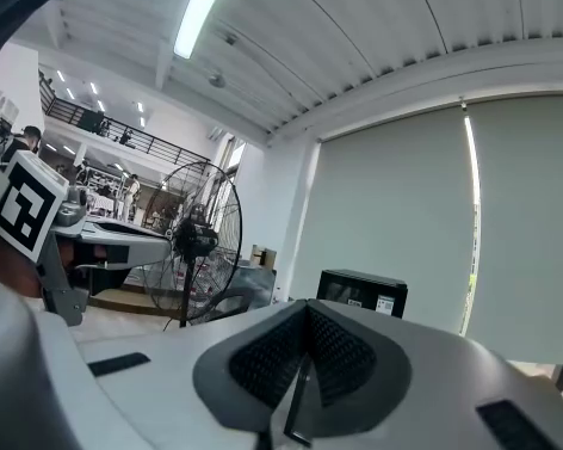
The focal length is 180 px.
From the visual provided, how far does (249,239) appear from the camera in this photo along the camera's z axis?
298.3 centimetres

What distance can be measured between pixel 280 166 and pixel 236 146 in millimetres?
4506

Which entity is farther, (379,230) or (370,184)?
(370,184)

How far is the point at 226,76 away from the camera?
2.045 meters

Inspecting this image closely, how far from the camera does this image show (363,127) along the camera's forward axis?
184.0 cm

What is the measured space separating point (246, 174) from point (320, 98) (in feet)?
7.537

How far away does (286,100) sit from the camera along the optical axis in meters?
2.282

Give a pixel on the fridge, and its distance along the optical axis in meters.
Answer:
[362,291], 0.751 meters

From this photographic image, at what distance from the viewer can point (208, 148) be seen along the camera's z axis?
7.568 m

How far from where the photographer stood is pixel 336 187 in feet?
6.625

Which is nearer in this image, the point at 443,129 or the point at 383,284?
the point at 383,284

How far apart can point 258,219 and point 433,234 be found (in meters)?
2.384

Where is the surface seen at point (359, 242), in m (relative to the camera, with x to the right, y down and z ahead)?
(0.747, 0.181, 1.636)

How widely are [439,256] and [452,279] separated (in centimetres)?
20.3

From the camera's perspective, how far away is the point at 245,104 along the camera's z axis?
2.587 meters

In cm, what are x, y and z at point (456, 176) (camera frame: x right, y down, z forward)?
(135.9, -37.1, 99.6)

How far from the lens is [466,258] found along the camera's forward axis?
0.867m

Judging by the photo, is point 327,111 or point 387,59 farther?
point 327,111
